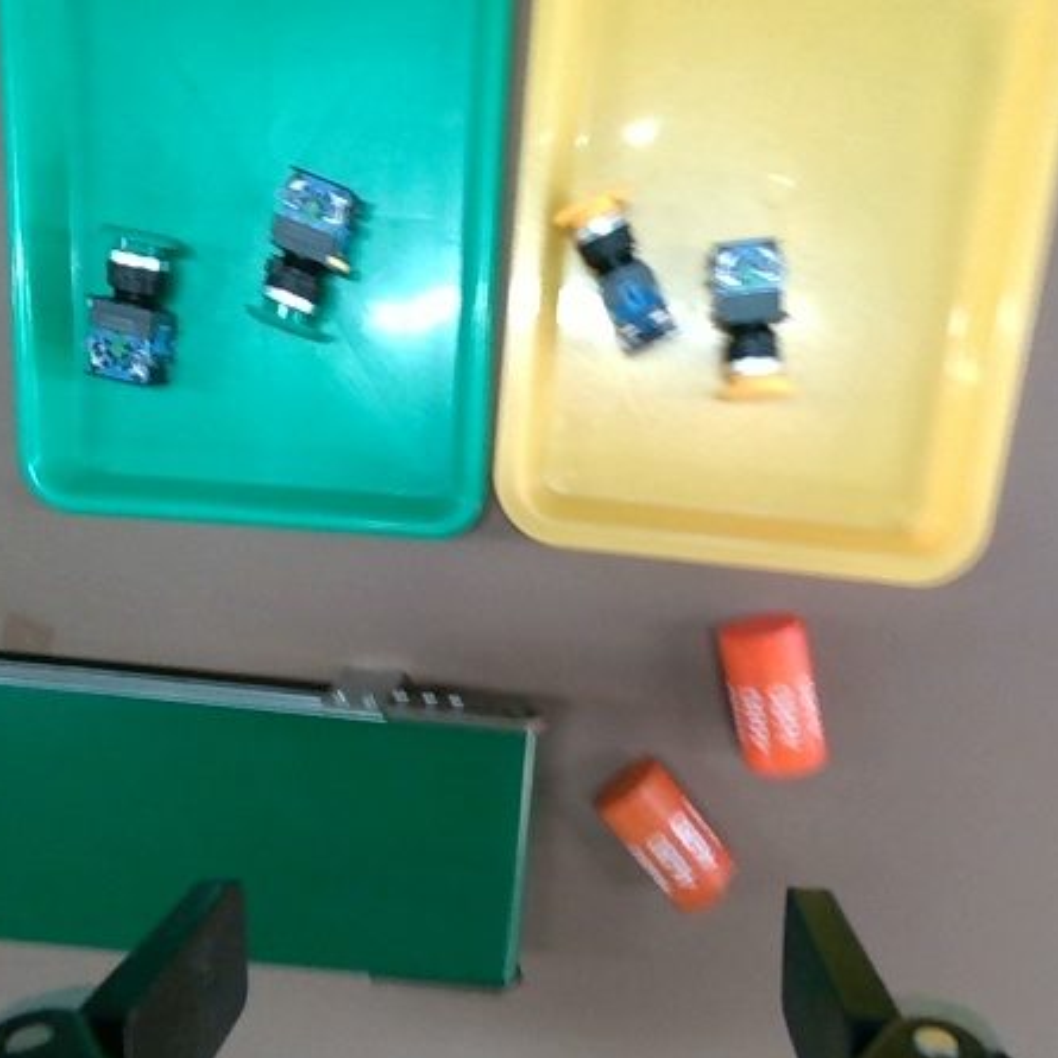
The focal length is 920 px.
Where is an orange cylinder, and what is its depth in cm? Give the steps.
Position in the image: (643, 802)
Endpoints: (620, 774), (714, 899)
Apparent size = √((714 - 620)² + (899 - 774)²) = 156 px
Physical size ≈ 9.2 cm
Depth = focal length · physical size / apparent size = 920 · 9.2 / 156 = 54.3 cm
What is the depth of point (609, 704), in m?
0.544
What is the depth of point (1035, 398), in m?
0.502
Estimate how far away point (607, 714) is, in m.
0.545
